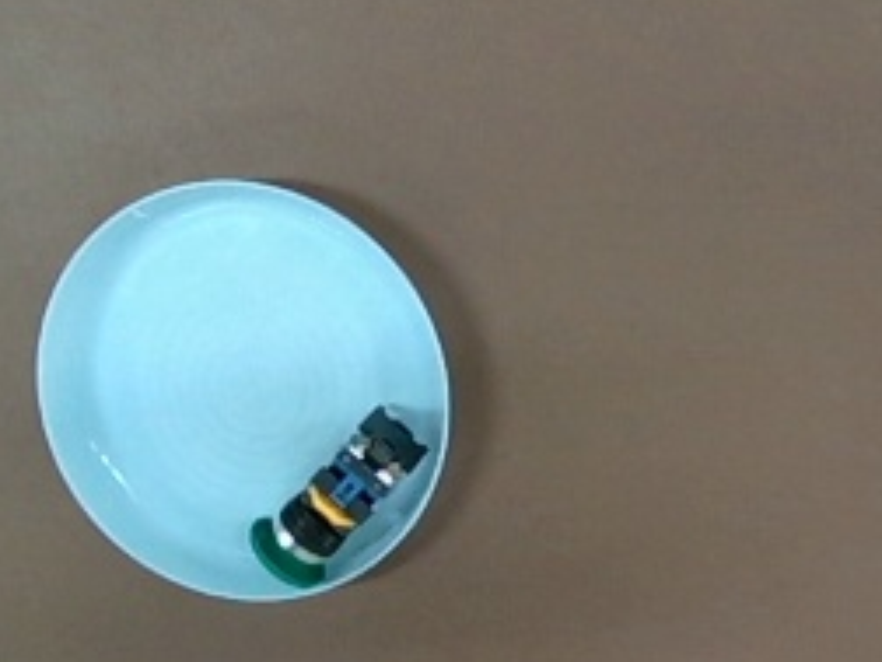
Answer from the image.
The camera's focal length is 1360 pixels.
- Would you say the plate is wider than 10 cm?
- Yes.
